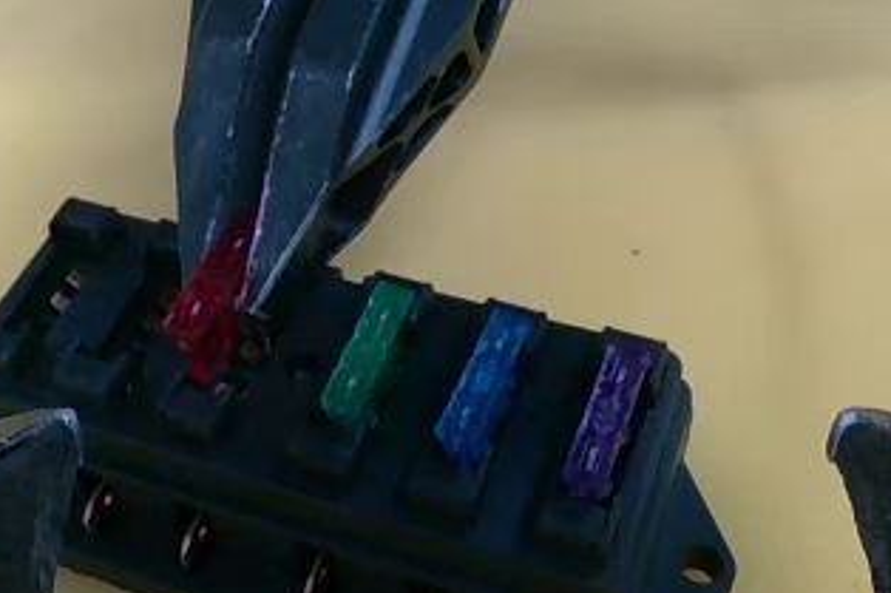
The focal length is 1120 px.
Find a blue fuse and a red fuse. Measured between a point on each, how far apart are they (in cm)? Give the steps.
Blue fuse: pixel (469, 424), depth ≈ 12.5 cm
Red fuse: pixel (202, 316), depth ≈ 12.7 cm
Gap in the image plane ≈ 3.2 cm
Depth gap = 12.7 - 12.5 = 0.2 cm
Total distance = √(gap in the image plane² + depth gap²) = √(3.2² + 0.2²) = 3.2 cm
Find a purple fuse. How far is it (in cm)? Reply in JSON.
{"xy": [588, 475], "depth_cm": 12.2}
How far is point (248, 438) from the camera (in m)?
0.132
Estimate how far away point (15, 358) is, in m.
0.141
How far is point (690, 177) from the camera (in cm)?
18.7
